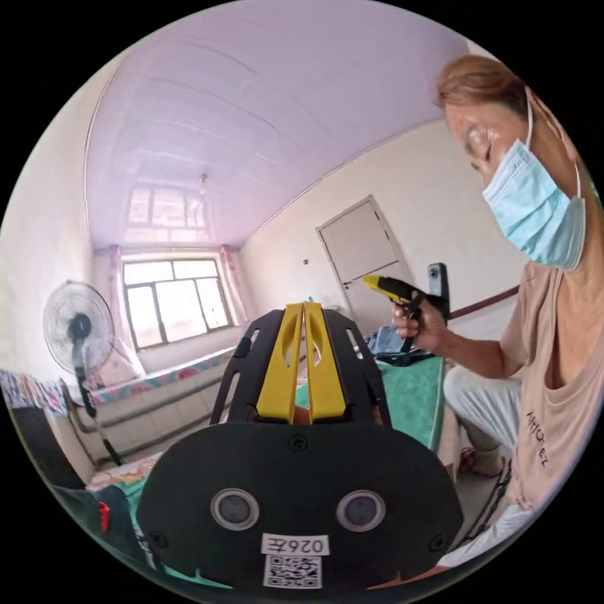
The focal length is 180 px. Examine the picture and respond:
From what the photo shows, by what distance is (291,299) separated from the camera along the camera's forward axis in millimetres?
4342

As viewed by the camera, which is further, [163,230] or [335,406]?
[163,230]

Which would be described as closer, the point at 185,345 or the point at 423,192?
the point at 423,192

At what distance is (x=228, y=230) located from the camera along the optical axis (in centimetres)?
432.1

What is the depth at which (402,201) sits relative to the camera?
264.0 centimetres

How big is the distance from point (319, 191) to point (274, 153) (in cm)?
147.4

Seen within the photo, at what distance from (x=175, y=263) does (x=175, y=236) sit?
0.776 metres

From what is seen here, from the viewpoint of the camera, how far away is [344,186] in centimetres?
323.9

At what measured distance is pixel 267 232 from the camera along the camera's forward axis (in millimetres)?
4637

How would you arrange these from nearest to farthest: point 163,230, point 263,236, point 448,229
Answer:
point 448,229 → point 163,230 → point 263,236

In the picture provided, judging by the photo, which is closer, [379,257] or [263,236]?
[379,257]

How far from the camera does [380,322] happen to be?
128.47 inches

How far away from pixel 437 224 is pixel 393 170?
4.500 feet

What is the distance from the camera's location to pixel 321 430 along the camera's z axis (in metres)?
0.050

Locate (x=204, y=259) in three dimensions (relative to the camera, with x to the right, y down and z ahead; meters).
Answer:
(-2.945, -1.437, 4.688)

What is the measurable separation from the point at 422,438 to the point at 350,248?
11.323 ft

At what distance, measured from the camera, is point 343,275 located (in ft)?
11.795

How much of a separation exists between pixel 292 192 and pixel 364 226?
195.8cm

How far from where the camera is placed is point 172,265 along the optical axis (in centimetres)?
386.7

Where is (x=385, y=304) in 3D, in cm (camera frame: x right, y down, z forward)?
(156.7, -5.8, 318.5)

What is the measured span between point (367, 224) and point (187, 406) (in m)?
3.918

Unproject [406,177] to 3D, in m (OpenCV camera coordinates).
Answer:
(1.945, -2.464, 2.484)

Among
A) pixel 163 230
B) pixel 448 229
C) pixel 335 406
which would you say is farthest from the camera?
pixel 163 230
